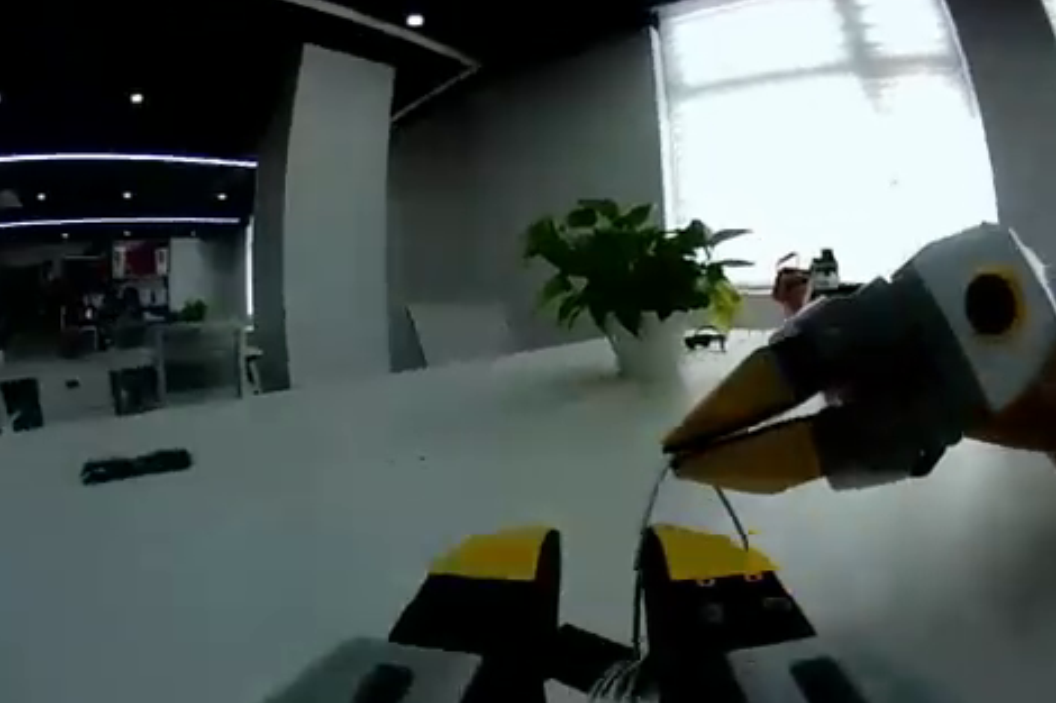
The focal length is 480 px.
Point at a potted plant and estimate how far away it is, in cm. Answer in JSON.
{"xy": [630, 272], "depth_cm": 82.7}
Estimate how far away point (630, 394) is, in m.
0.743
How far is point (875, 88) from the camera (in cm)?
181.0
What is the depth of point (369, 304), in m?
2.676
